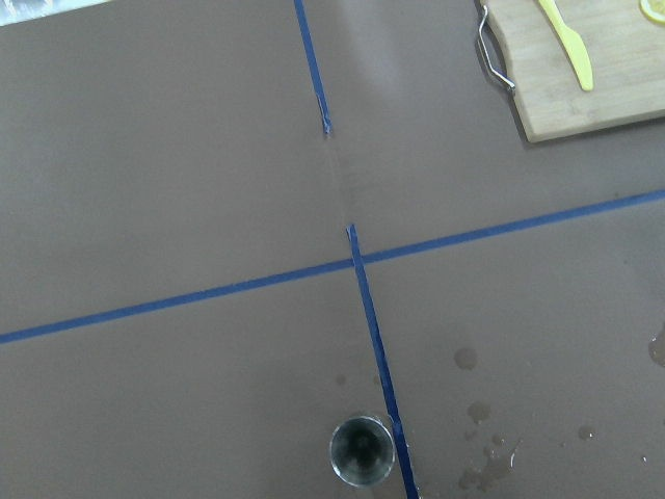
Of the spot at (333, 44) and the spot at (661, 419), the one with the larger depth is the spot at (333, 44).
In this image, the depth of the spot at (486, 305) is roughly 48.8 cm.
The distance between the lens and the spot at (629, 403) is 45.5 cm.
The spot at (84, 397) appears at a camera distance of 49.2 cm.
The distance between the lens and the spot at (269, 319) is 50.0 cm.
As the crow flies, the spot at (471, 356) to the spot at (486, 305) is 5.4 cm.
